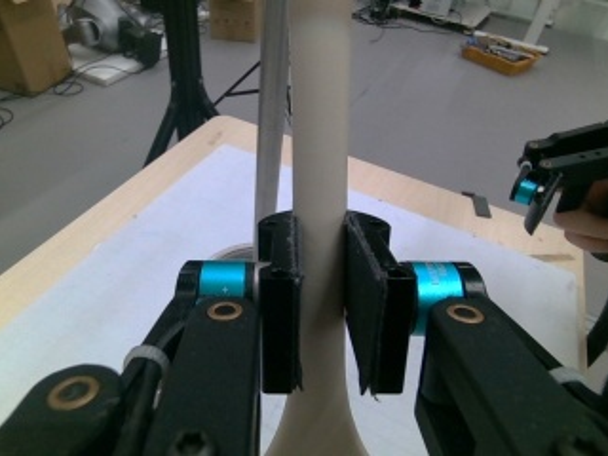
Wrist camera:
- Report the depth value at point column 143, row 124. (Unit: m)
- I'd say 1.810 m.
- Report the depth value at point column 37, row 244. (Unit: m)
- I'd say 1.259 m.
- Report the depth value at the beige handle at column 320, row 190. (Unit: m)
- I'd say 0.098 m.
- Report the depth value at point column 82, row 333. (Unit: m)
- I'd say 0.378 m.
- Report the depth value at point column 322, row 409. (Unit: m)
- I'd say 0.114 m.
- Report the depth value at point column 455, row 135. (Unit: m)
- I'd say 2.023 m.
